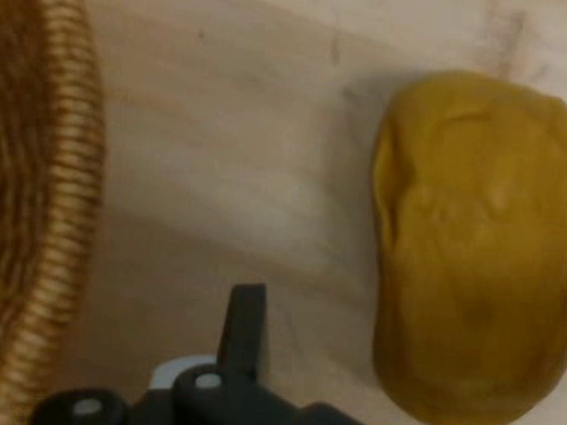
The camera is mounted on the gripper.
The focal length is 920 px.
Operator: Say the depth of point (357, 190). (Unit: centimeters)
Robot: It's about 27.4 cm away.
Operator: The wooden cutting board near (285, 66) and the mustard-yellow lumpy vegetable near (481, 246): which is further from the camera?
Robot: The wooden cutting board is the more distant one.
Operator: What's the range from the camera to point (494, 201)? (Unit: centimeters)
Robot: Looks like 23.7 cm.
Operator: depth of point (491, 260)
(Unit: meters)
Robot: It's about 0.234 m away.
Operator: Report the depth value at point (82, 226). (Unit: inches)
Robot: Maybe 7.7 in.
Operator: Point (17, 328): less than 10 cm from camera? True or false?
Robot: False.
